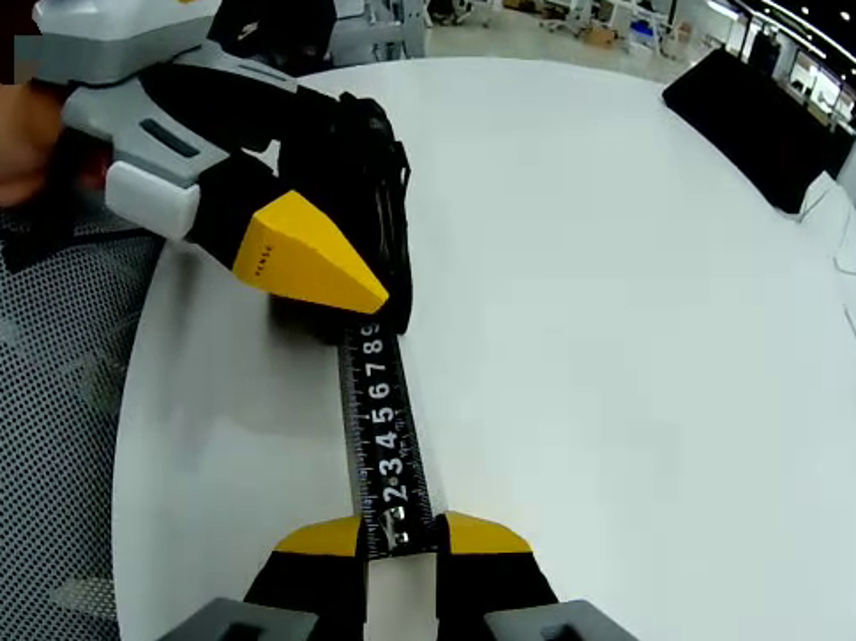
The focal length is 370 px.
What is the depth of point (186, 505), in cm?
12.9
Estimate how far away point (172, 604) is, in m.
0.104
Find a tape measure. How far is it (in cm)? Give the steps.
Location: (385, 463)
Edges: (349, 447), (416, 433)
Size in pixels = sqrt((416 - 349)^2 + (447 - 433)^2) = 68 px
True size: about 2.2 cm
Distance = focal length * true size / size in pixels = 370 * 2.2 / 68 = 12.0 cm
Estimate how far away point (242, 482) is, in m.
0.135
